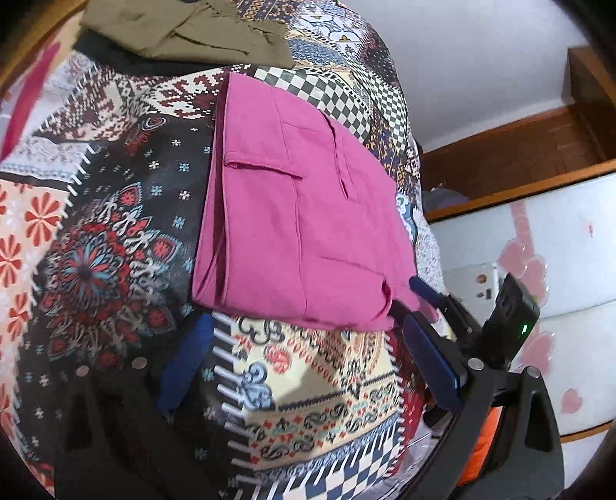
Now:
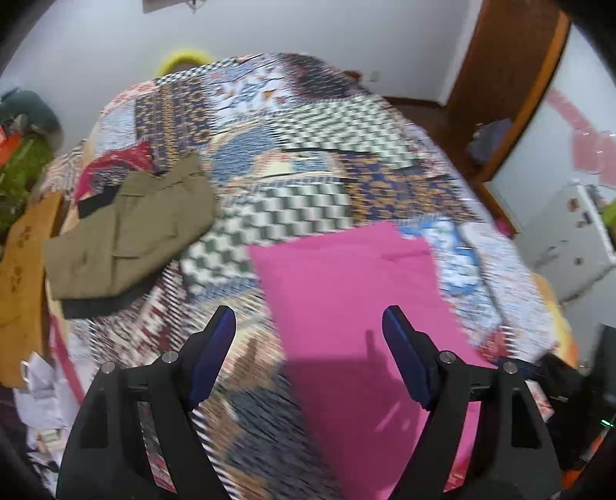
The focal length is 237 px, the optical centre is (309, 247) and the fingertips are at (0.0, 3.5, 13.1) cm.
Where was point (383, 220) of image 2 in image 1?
[378, 163]
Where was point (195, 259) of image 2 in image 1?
[269, 74]
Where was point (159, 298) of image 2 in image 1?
[216, 75]
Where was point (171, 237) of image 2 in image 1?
[243, 52]
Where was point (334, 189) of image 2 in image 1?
[367, 119]
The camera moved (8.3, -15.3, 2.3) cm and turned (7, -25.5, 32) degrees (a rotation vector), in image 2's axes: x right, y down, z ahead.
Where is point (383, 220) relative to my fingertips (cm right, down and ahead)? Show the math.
Same point in image 1: (378, 163)
Lens distortion: too large to triangulate
Depth ~ 30.3 cm
Right of the camera ~ 9.8 cm
Down from the camera ~ -3.6 cm
From the fingertips = (right, down, depth) - fingertips = (9.8, -3.6, 30.3) - (0.0, 3.5, 13.1) = (9.8, -7.1, 17.2) cm
Would closing now pinch that exact spot? no
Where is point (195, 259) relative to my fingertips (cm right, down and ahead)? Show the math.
Same point in image 1: (269, 74)
Lens distortion: too large to triangulate
Depth ~ 22.5 cm
Right of the camera ~ -11.8 cm
Down from the camera ~ 1.2 cm
From the fingertips = (right, down, depth) - fingertips = (-11.8, 1.2, 22.5) - (0.0, 3.5, 13.1) = (-11.8, -2.3, 9.4) cm
Would closing now pinch that exact spot? no
